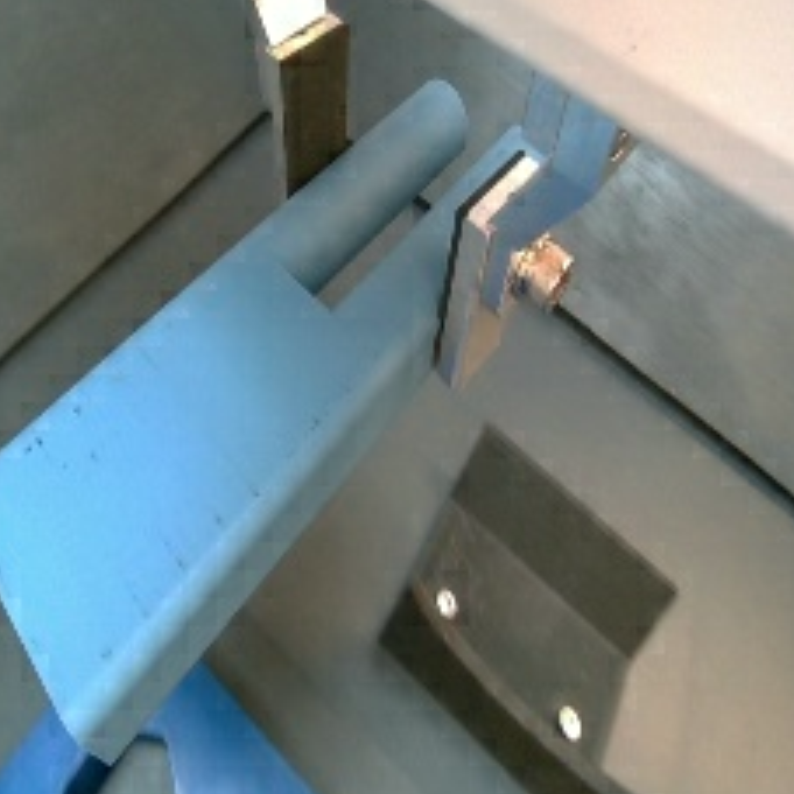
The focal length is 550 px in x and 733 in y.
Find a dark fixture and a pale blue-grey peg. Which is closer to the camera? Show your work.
Dark fixture: at (543, 645), depth ≈ 29.7 cm
Pale blue-grey peg: at (211, 452), depth ≈ 11.5 cm
Comparison: 11.5 < 29.7
Closer: pale blue-grey peg
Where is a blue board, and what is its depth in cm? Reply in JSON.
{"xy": [243, 781], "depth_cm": 21.6}
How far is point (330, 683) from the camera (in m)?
0.28
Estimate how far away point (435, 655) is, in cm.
26.2
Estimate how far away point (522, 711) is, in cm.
23.3
